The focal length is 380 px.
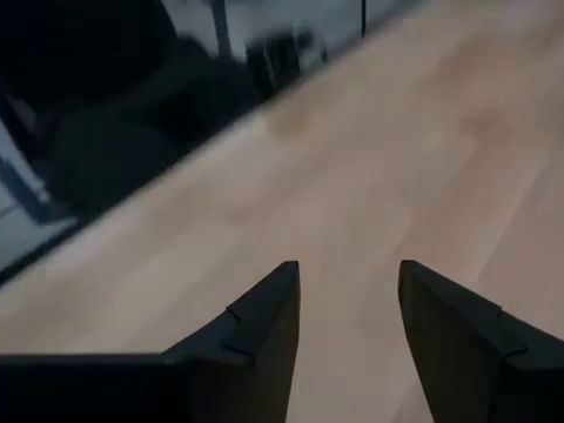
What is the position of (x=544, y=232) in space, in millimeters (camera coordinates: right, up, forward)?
(135, -11, 185)

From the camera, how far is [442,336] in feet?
0.24

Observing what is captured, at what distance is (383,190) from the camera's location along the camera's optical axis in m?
0.24

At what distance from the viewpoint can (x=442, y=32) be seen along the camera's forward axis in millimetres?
402

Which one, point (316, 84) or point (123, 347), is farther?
point (316, 84)

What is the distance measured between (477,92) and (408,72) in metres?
0.07

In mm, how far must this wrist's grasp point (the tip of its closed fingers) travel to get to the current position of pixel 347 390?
74

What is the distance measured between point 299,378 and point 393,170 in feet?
0.49

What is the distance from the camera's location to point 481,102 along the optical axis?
0.28 meters

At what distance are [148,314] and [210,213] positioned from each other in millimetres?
81

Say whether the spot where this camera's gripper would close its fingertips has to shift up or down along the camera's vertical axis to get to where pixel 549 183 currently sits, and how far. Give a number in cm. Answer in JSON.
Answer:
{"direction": "up", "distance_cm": 3.5}

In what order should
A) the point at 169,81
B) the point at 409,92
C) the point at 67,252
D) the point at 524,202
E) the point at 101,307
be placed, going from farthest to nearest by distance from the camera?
the point at 169,81, the point at 409,92, the point at 67,252, the point at 101,307, the point at 524,202

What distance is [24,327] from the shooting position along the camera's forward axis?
233 millimetres

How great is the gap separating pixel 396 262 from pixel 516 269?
5.7 cm

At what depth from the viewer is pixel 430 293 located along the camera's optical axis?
81 mm

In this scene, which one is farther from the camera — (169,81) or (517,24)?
(169,81)

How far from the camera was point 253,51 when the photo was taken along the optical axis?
0.37 metres

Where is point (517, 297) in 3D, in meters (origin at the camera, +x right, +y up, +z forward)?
(0.107, -0.039, 0.164)

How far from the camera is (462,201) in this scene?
0.708 ft

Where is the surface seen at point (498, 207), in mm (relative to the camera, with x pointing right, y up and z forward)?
(122, 2, 205)

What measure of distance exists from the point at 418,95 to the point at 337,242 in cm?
17.4

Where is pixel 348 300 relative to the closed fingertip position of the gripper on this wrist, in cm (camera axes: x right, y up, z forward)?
(1.4, -2.5, 8.0)

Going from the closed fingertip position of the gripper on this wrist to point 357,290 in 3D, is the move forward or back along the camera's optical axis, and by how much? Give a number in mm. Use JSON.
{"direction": "forward", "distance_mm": 82}

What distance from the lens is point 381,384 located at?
0.15 m

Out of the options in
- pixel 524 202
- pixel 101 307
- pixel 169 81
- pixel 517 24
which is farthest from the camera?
pixel 169 81

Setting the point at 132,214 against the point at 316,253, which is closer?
the point at 316,253

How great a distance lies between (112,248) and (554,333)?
0.846ft
